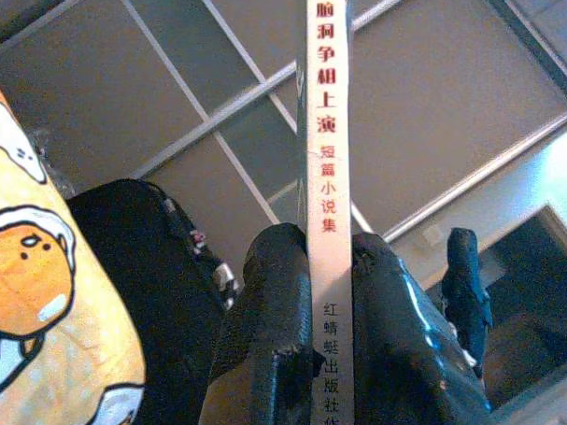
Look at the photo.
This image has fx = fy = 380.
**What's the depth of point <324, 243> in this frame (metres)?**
I'd estimate 0.076 metres.

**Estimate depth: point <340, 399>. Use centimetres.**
Somewhere near 7.3 centimetres.

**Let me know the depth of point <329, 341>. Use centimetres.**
Approximately 7.4 centimetres.

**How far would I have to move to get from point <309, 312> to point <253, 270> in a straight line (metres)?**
Straight line: 0.016 metres.

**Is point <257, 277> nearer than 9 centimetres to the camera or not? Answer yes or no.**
Yes

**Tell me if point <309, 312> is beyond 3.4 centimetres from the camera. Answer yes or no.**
Yes

